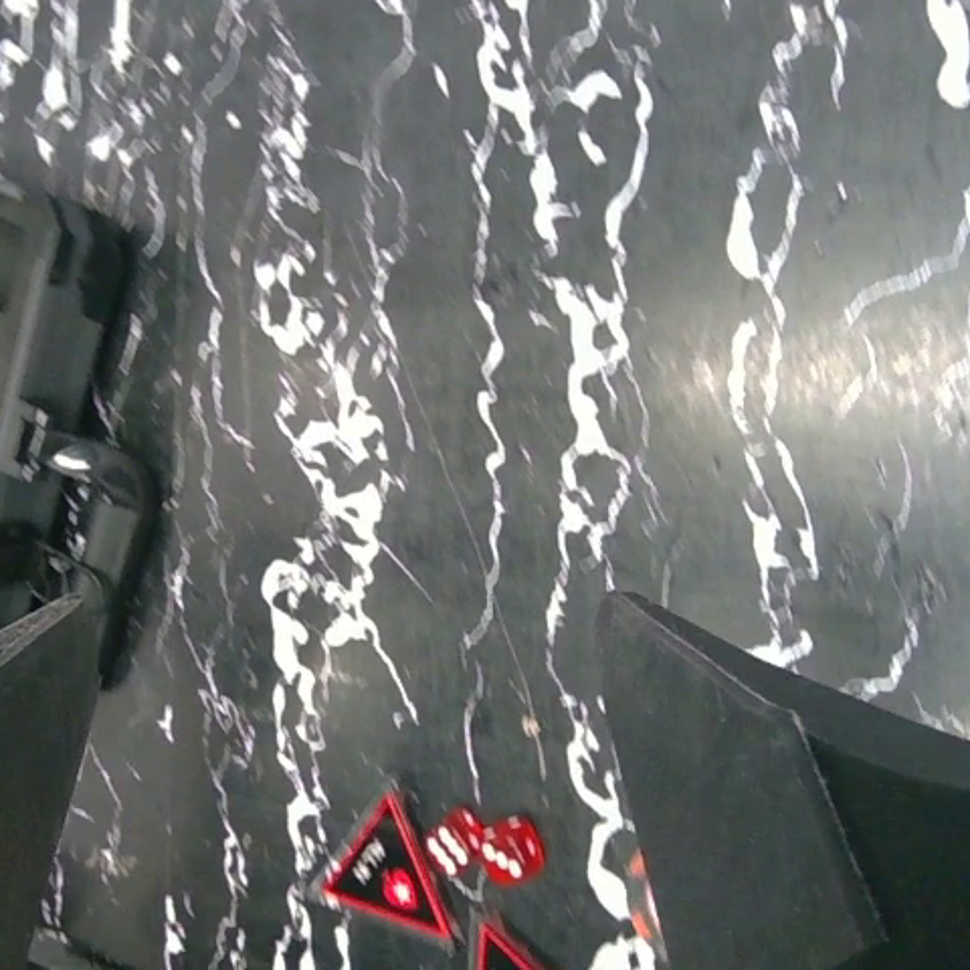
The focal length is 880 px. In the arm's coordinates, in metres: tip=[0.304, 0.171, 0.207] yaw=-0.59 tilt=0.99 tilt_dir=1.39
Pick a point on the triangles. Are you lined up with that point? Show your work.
Triangles: at (386, 874)
Spot straight below the gripper: (612, 542)
Gap right in the image ≈ -0.091 m
Gap up in the image ≈ -0.137 m
Image right, in the arm's axes = (cos(yaw), sin(yaw)) = (cos(-0.59), sin(-0.59)) = (0.831, -0.556)
Image up, in the arm's axes = (-sin(yaw), cos(yaw)) = (0.556, 0.831)
Move = gap right * image right + gap up * image up = -0.091 * (0.831, -0.556) + (-0.137) * (0.556, 0.831) = (-0.152, -0.063) m
Goal = tip + move = (0.304, 0.171) + (-0.152, -0.063) = (0.152, 0.108) m
Distance to move = sqrt((-0.152)^2 + (-0.063)^2) = 0.165 m
Lined up (within 0.02 m)? 0.165 >= 0.02, so no
